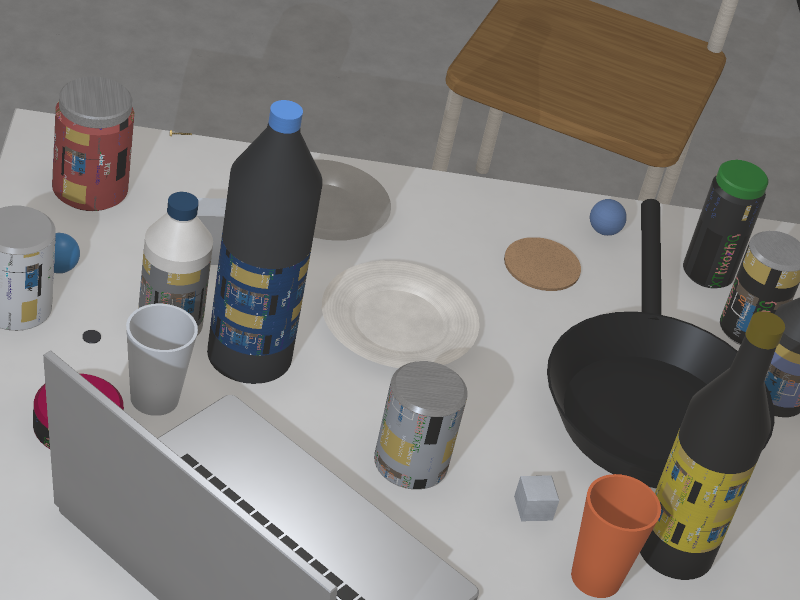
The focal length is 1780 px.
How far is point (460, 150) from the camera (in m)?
3.78
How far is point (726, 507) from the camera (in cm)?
164.0
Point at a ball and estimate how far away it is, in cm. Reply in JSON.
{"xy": [608, 217], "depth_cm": 205.4}
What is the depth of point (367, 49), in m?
4.00
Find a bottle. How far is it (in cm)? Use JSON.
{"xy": [265, 251], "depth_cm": 168.8}
